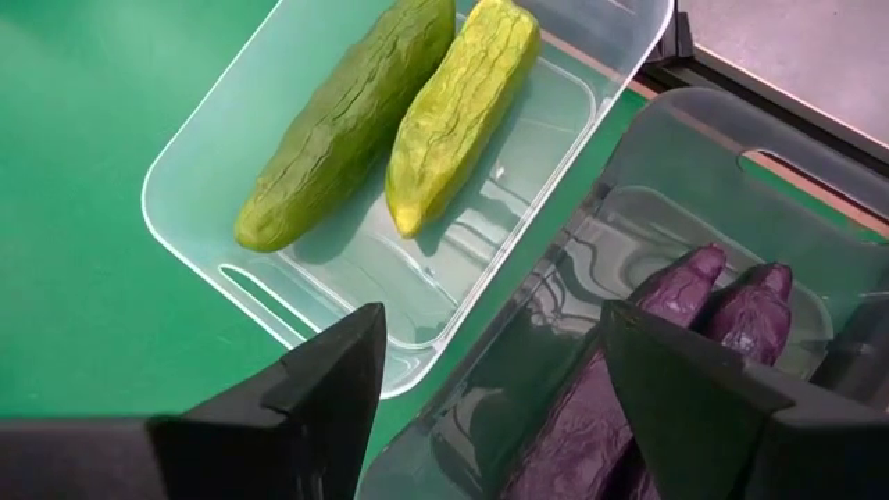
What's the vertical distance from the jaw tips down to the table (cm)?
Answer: The tips are 12.6 centimeters up.
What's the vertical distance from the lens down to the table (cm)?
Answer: It's 23.7 centimeters up.
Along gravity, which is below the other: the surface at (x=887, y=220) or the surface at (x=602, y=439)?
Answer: It's the surface at (x=602, y=439).
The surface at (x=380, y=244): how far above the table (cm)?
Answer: It's 0.0 centimeters up.
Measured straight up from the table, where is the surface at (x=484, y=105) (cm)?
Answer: Its height is 4.6 centimeters.
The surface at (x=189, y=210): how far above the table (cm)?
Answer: Its height is 6.2 centimeters.
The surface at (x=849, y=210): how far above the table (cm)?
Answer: It's 6.7 centimeters up.
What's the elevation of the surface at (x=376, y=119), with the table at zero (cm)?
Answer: It's 3.8 centimeters up.
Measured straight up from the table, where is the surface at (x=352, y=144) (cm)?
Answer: It's 3.9 centimeters up.
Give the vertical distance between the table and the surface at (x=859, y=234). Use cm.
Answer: It's 5.7 centimeters up.
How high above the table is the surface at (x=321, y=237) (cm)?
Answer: Its height is 0.0 centimeters.
